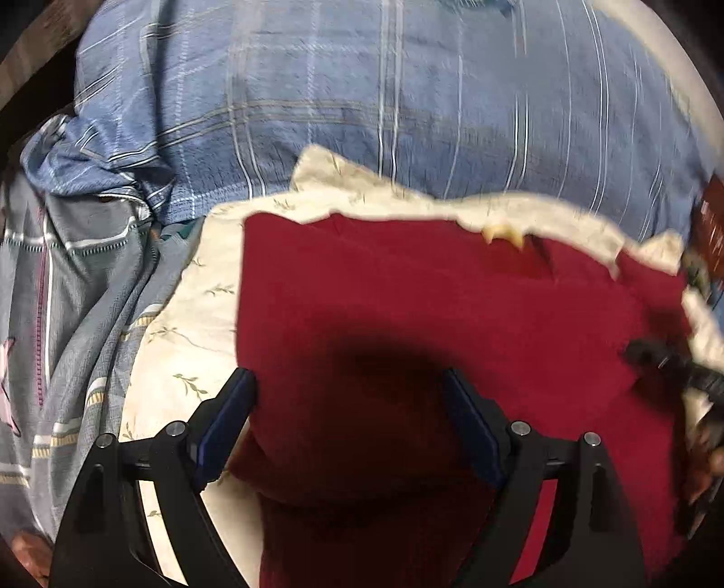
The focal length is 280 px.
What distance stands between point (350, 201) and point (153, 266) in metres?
0.198

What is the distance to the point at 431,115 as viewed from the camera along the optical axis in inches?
8.86

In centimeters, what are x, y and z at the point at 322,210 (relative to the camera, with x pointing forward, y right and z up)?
(24.0, -2.3, 7.6)

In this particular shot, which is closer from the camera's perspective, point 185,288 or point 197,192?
point 185,288

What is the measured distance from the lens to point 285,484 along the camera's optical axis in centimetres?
8.8

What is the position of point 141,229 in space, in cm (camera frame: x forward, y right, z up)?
(22.9, -21.8, 7.0)

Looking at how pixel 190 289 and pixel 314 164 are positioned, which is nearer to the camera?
pixel 190 289

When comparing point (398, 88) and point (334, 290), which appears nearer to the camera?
point (334, 290)

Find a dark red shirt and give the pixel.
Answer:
[407,317]

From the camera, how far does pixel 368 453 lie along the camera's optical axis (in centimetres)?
9.6

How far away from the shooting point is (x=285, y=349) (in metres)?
0.119

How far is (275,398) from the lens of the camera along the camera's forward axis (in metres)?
0.108

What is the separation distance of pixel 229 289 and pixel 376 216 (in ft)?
0.432

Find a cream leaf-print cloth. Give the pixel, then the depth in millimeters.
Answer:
(190,335), 149 millimeters

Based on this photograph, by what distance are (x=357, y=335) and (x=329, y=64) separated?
25.4 cm

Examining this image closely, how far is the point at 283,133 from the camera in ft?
0.757

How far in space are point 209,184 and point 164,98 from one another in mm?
128

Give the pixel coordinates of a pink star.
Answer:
(3, 399)

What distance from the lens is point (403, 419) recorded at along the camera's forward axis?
0.106 m

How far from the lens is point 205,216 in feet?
0.813
